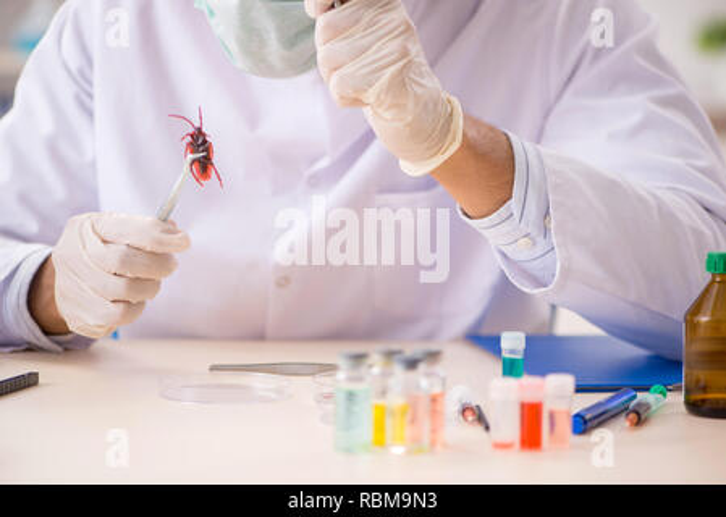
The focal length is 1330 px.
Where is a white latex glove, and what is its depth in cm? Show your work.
Location: (112, 269)
Edges: (60, 314), (172, 223)
Size in the image = √((172 - 60)² + (314 - 223)²) = 144 px
Real size ≈ 11.0 cm
Distance from the camera = focal length · real size / size in the image = 1330 · 11.0 / 144 = 101.6 cm
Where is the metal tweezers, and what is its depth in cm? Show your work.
Location: (280, 369)
Edges: (209, 367), (337, 369)
Size in the image = √((337 - 209)² + (369 - 367)²) = 128 px
Real size ≈ 9.5 cm
Distance from the camera = focal length · real size / size in the image = 1330 · 9.5 / 128 = 98.7 cm
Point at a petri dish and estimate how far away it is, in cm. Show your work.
Location: (225, 388)
Edges: (159, 388), (290, 390)
Size in the image = √((290 - 159)² + (390 - 388)²) = 131 px
Real size ≈ 9.2 cm
Distance from the camera = focal length · real size / size in the image = 1330 · 9.2 / 131 = 93.4 cm
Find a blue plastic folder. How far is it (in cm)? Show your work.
Location: (594, 362)
Edges: (469, 338), (681, 375)
Size in the image = √((681 - 469)² + (375 - 338)²) = 215 px
Real size ≈ 16.8 cm
Distance from the camera = focal length · real size / size in the image = 1330 · 16.8 / 215 = 103.9 cm
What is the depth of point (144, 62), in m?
1.196
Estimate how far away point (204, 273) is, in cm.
118.8
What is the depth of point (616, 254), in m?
1.010
